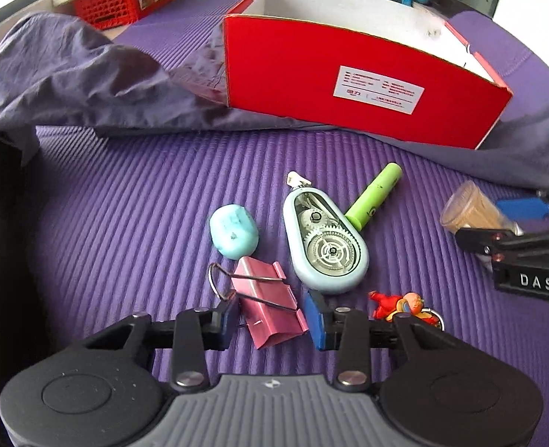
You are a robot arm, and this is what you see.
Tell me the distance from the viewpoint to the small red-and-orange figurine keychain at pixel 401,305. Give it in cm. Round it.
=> 15 cm
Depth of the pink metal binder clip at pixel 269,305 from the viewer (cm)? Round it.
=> 14 cm
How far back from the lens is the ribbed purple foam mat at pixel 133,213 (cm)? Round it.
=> 20 cm
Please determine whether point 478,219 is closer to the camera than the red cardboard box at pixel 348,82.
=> yes
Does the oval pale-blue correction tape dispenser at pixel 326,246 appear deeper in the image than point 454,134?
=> no
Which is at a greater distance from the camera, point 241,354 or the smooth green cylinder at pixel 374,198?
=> the smooth green cylinder at pixel 374,198
